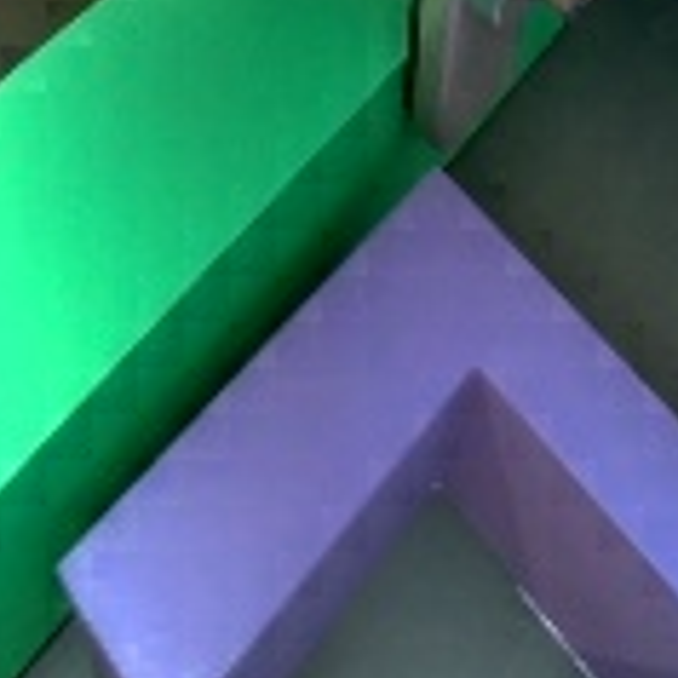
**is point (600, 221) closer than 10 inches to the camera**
Yes.

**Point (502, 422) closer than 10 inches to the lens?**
Yes.

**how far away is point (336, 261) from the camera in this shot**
6.2 inches.

